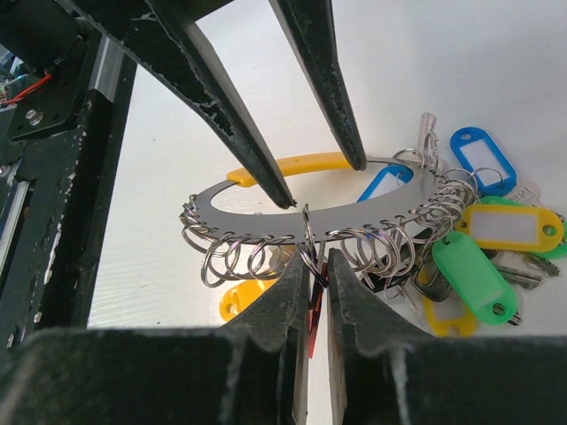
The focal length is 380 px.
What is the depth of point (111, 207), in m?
0.280
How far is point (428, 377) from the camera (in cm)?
3.1
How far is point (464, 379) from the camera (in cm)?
3.1
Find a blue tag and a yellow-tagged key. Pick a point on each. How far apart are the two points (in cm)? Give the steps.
Blue tag: pixel (478, 154), depth ≈ 21.6 cm
Yellow-tagged key: pixel (509, 227), depth ≈ 18.6 cm
Offset across the image ≈ 4.1 cm
Depth offset = 21.6 - 18.6 = 3.0 cm
Straight-line distance = √(offset across the image² + depth offset²) = √(4.1² + 3.0²) = 5.1 cm
